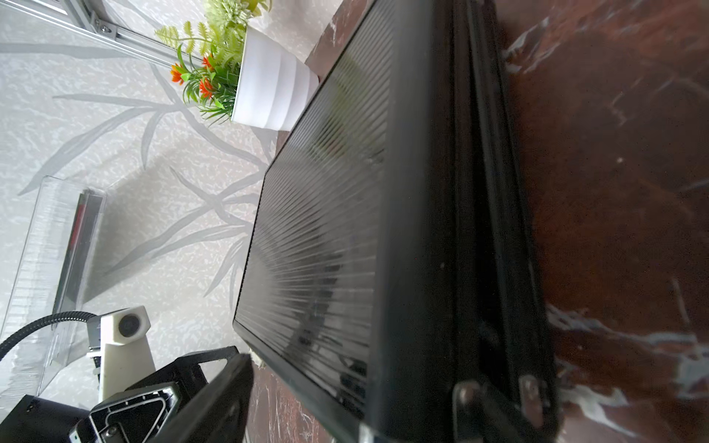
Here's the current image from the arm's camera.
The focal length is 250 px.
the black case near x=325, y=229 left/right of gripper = left
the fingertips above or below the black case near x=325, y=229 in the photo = below
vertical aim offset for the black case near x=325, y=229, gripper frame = 0.020 metres up
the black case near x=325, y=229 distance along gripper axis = 0.065 metres
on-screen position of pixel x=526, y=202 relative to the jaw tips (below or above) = above
